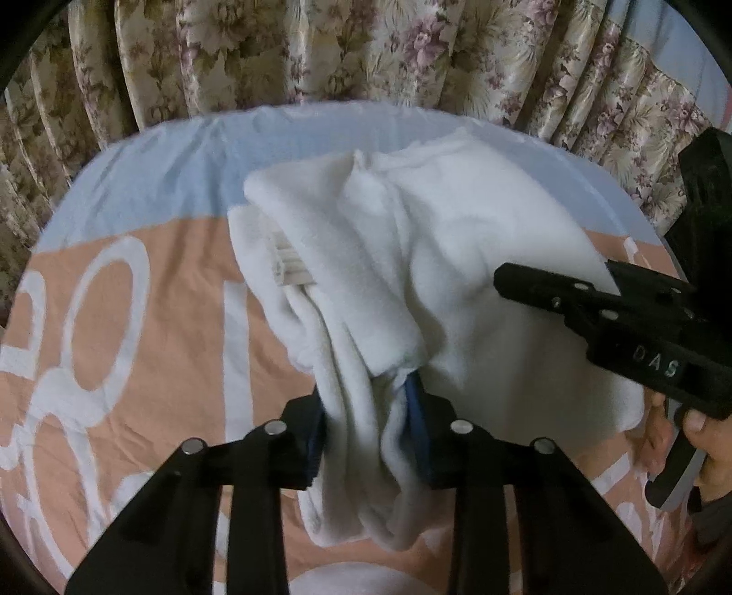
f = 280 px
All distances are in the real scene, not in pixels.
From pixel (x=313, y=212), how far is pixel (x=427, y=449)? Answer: 10.6 cm
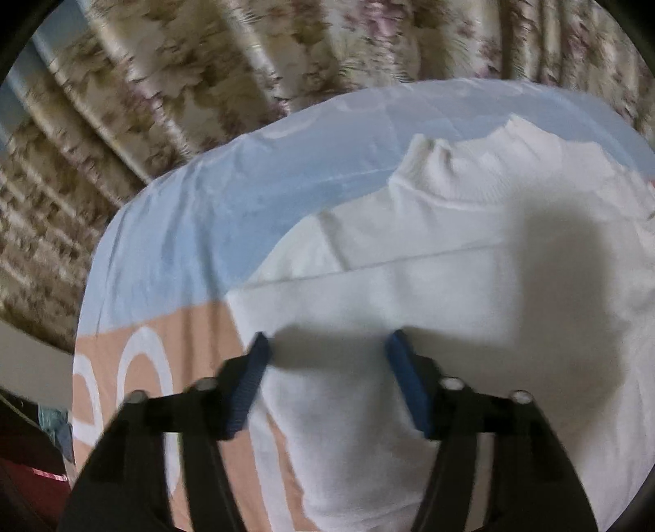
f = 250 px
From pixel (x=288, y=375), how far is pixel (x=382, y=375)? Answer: 4.9 cm
